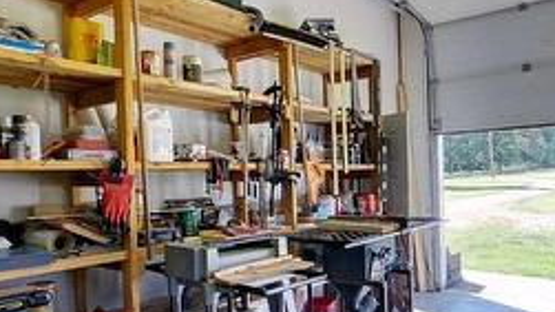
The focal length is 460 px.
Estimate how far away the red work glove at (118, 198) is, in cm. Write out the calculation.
Opposite edges: (118, 155), (114, 230)
Physical size: about 34.5 cm
Size in pixels = sqrt((118 - 114)^2 + (230 - 155)^2) = 75 px
Depth = focal length * physical size / size in pixels = 460 * 34.5 / 75 = 211.6 cm
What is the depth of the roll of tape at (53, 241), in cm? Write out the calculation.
Opposite edges: (25, 232), (74, 249)
Physical size: about 22.8 cm
Size in pixels = sqrt((74 - 25)^2 + (249 - 232)^2) = 52 px
Depth = focal length * physical size / size in pixels = 460 * 22.8 / 52 = 201.7 cm
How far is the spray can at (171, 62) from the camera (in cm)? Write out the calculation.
Opposite edges: (169, 40), (171, 78)
Physical size: about 20.8 cm
Size in pixels = sqrt((171 - 169)^2 + (78 - 40)^2) = 38 px
Depth = focal length * physical size / size in pixels = 460 * 20.8 / 38 = 251.8 cm
